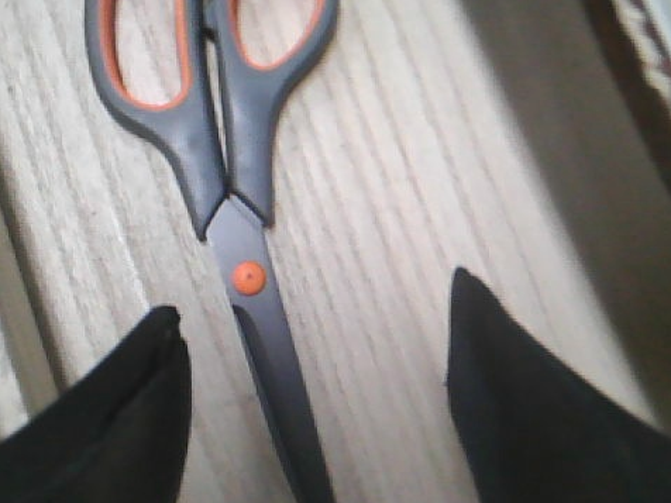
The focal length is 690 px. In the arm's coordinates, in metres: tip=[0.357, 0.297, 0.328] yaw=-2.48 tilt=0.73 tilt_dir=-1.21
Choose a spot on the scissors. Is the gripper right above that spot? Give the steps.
Scissors: pixel (248, 148)
Spot straight below the gripper: (250, 373)
Error right in the picture ≈ -0.003 m
Error up in the picture ≈ 0.062 m
Picture right, in the arm's axes = (cos(yaw), sin(yaw)) = (cos(-2.48), sin(-2.48)) = (-0.789, -0.614)
Picture up, in the arm's axes = (-sin(yaw), cos(yaw)) = (0.614, -0.789)
Move = error right · picture right + error up · picture up = -0.003 · (-0.789, -0.614) + 0.062 · (0.614, -0.789) = (0.040, -0.047) m
New position = tip + move = (0.357, 0.297) + (0.040, -0.047) = (0.397, 0.250) m
Length of the move = √(0.040² + (-0.047)²) = 0.062 m
Lined up (within 0.02 m)? 0.062 ≥ 0.02, so no
